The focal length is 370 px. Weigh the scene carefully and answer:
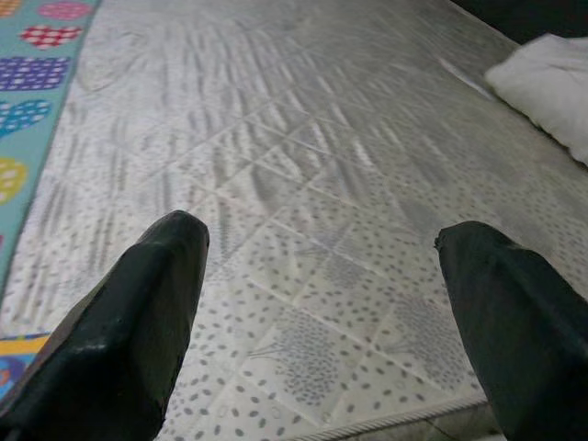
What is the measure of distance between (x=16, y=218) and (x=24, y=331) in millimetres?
178

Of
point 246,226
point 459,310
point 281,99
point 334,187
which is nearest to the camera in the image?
point 459,310

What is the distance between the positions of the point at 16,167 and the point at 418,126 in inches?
28.41

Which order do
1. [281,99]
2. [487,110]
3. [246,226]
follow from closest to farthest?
[246,226] < [281,99] < [487,110]

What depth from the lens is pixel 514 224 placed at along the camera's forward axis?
59.5 cm

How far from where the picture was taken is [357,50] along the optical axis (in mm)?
1013

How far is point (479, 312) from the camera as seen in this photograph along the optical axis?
83 mm

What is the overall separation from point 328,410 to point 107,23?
106.1cm

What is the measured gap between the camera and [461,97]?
2.918ft

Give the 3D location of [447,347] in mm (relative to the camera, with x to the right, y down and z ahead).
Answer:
(177, 151, 434)

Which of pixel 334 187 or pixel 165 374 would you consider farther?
pixel 334 187

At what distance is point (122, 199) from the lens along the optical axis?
1.759 ft

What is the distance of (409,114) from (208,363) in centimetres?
65.1

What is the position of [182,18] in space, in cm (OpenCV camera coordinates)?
(-32.1, -56.4, 103.8)

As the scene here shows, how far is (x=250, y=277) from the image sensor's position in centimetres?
46.6

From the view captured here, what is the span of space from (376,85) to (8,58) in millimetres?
803

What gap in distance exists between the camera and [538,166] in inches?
28.52

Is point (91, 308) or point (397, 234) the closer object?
point (91, 308)

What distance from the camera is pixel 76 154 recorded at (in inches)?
23.43

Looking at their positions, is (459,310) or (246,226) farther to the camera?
(246,226)

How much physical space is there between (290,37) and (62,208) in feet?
2.537

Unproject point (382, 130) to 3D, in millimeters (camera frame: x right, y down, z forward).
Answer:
(173, -177, 740)

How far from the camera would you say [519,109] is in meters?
0.866
